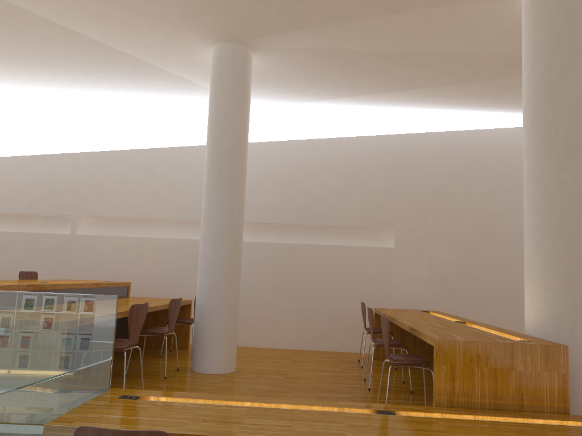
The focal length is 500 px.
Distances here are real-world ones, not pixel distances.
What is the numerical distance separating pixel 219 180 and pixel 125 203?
8.28ft

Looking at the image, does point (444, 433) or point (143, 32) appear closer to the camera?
point (444, 433)

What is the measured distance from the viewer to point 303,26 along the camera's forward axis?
183 inches

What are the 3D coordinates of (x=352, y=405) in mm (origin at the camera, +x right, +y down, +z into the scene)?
(343, 1056, 2833)

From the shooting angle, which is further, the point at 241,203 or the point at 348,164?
the point at 348,164

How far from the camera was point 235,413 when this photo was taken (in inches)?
101

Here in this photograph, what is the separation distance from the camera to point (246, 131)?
5.13 m

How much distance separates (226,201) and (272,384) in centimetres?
176

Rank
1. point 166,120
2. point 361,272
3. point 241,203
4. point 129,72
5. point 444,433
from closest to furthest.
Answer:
point 444,433 < point 241,203 < point 129,72 < point 361,272 < point 166,120

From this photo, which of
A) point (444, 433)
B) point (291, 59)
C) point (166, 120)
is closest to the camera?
point (444, 433)

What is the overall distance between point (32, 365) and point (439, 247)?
16.6ft

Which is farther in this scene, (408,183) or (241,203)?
(408,183)

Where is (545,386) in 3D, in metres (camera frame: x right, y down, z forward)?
(1.46, 0.97, 2.90)

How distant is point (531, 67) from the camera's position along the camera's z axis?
145 inches

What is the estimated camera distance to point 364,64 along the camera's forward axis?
17.7ft

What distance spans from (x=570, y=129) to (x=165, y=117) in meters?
5.29

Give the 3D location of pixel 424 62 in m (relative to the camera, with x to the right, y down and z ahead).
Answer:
(1.39, -1.62, 5.24)

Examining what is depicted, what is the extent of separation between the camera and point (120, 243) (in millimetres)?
6847

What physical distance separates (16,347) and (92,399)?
0.68 metres

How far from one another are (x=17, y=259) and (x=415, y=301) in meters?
5.38

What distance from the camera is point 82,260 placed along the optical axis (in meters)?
6.85

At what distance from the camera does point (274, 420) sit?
2.46 m

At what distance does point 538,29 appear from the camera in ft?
12.0
